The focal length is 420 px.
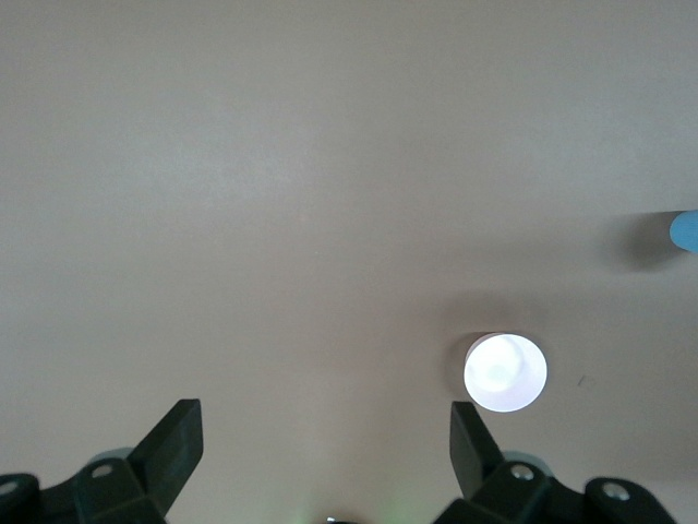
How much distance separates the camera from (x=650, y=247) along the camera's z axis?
61.3 centimetres

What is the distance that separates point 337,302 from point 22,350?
51.9 cm

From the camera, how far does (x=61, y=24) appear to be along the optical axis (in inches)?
23.42

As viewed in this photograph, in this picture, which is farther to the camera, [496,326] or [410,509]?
[410,509]

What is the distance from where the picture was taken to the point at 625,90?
580 mm

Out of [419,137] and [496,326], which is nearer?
[419,137]

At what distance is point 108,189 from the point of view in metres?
0.630

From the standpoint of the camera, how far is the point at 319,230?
0.628 metres

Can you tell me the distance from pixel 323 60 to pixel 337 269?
29.6cm

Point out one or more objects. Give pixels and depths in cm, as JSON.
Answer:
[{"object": "pink bowl", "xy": [505, 372], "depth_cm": 65.0}]

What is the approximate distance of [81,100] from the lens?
611 millimetres

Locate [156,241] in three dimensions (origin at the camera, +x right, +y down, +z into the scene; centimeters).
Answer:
(-29.8, -3.8, 64.0)

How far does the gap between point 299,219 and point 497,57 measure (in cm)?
35.9

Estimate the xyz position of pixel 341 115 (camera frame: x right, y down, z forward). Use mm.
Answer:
(-15, -215, 600)

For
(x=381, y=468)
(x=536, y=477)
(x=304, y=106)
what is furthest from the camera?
(x=381, y=468)

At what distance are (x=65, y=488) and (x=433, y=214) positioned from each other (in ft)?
1.846

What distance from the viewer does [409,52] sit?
1.914ft

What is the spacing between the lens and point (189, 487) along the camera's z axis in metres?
0.705
